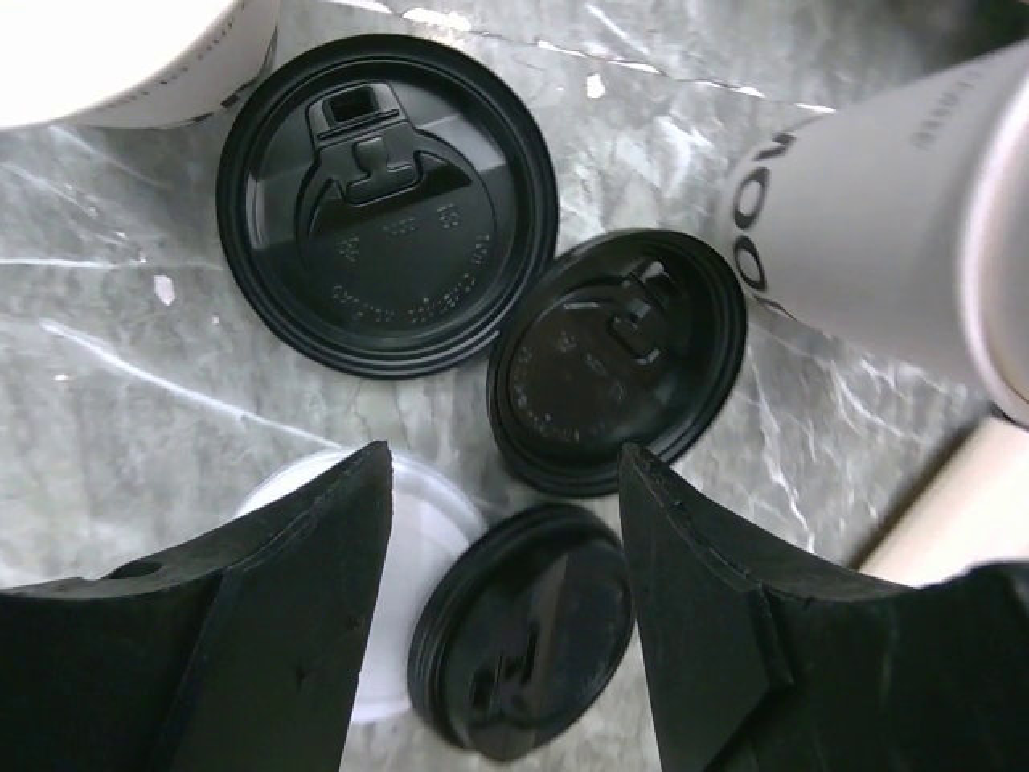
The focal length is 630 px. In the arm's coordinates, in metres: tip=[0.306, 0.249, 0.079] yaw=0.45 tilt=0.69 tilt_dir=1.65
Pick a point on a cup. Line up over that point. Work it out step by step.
Cup: pixel (873, 224)
Going straight down, the gripper lands at: (455, 393)
Gap right in the image ≈ 0.083 m
Gap up in the image ≈ 0.054 m
Image right, in the arm's axes = (cos(yaw), sin(yaw)) = (cos(0.45), sin(0.45)) = (0.900, 0.435)
Image up, in the arm's axes = (-sin(yaw), cos(yaw)) = (-0.435, 0.900)
Move = gap right × image right + gap up × image up = 0.083 × (0.900, 0.435) + 0.054 × (-0.435, 0.900) = (0.051, 0.085) m
New position = tip + move = (0.306, 0.249) + (0.051, 0.085) = (0.357, 0.334) m
Distance to move = √(0.051² + 0.085²) = 0.099 m
Lined up to begin with (within 0.02 m)? 0.099 ≥ 0.02, so no
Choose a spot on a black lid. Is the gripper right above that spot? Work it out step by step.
Black lid: pixel (388, 192)
Going straight down, the gripper lands at: (455, 393)
Gap right in the image ≈ -0.019 m
Gap up in the image ≈ 0.064 m
Image right, in the arm's axes = (cos(yaw), sin(yaw)) = (cos(0.45), sin(0.45)) = (0.900, 0.435)
Image up, in the arm's axes = (-sin(yaw), cos(yaw)) = (-0.435, 0.900)
Move = gap right × image right + gap up × image up = -0.019 × (0.900, 0.435) + 0.064 × (-0.435, 0.900) = (-0.045, 0.049) m
New position = tip + move = (0.306, 0.249) + (-0.045, 0.049) = (0.261, 0.298) m
Distance to move = √((-0.045)² + 0.049²) = 0.067 m
Lined up (within 0.02 m)? 0.067 ≥ 0.02, so no
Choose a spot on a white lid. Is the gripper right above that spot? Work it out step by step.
White lid: pixel (438, 521)
Going straight down, the gripper lands at: (455, 393)
Gap right in the image ≈ -0.010 m
Gap up in the image ≈ -0.035 m
Image right, in the arm's axes = (cos(yaw), sin(yaw)) = (cos(0.45), sin(0.45)) = (0.900, 0.435)
Image up, in the arm's axes = (-sin(yaw), cos(yaw)) = (-0.435, 0.900)
Move = gap right × image right + gap up × image up = -0.010 × (0.900, 0.435) + (-0.035) × (-0.435, 0.900) = (0.006, -0.036) m
New position = tip + move = (0.306, 0.249) + (0.006, -0.036) = (0.312, 0.213) m
Distance to move = √(0.006² + (-0.036)²) = 0.036 m
Lined up (within 0.02 m)? 0.036 ≥ 0.02, so no
